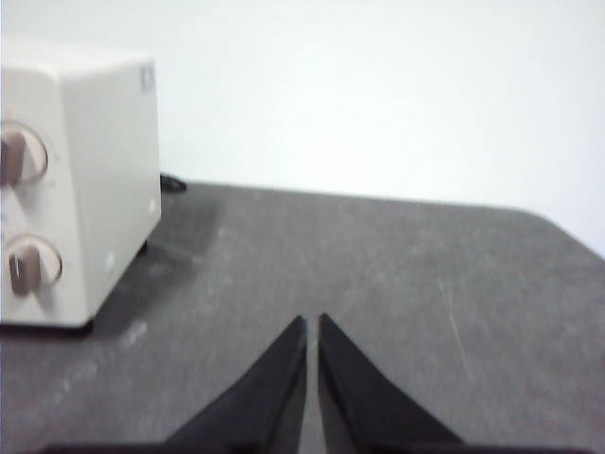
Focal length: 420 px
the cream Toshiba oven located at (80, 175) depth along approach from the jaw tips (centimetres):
16.9
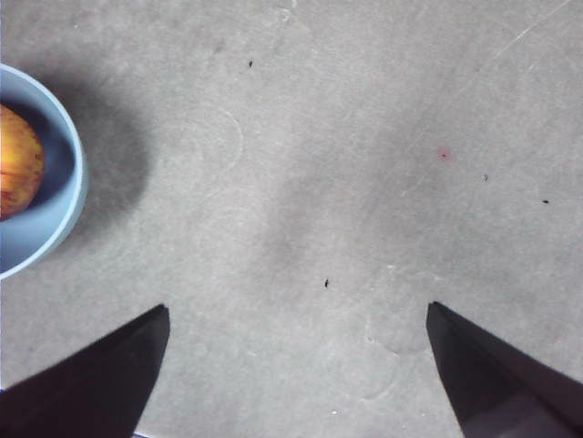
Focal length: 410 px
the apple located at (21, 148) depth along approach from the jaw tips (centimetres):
11.2
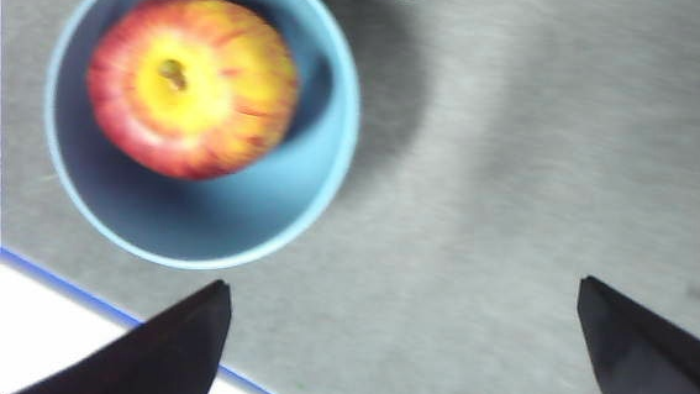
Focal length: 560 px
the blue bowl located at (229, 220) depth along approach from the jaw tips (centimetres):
10.2
